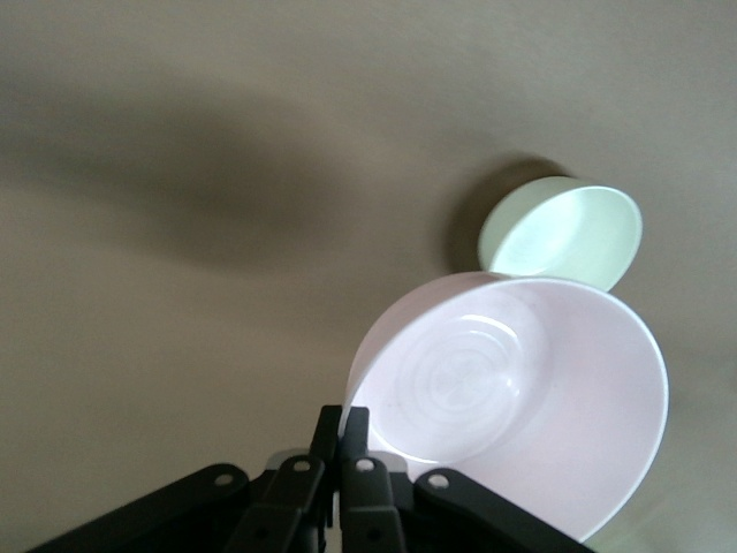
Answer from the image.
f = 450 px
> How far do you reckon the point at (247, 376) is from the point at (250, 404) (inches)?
1.4in
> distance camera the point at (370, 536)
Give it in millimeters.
85mm
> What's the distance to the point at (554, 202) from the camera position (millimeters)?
319mm
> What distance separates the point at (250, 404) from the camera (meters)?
0.388m
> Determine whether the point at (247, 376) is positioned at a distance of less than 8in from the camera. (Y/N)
N
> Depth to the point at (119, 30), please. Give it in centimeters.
21.7cm
